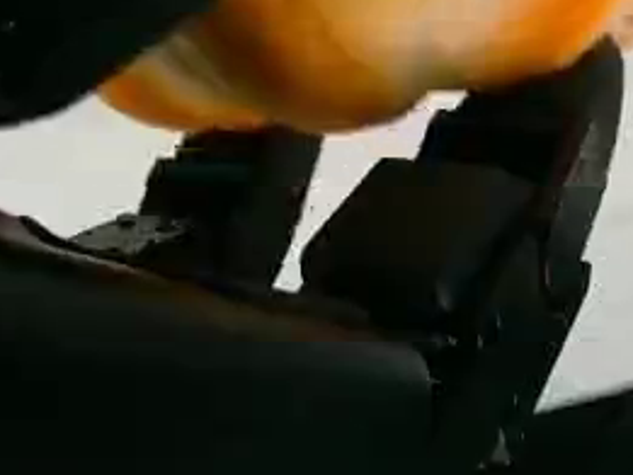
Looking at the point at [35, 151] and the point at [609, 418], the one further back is the point at [609, 418].
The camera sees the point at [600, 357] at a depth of 17.8 inches.
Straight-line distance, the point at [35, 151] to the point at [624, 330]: 11.0 inches.
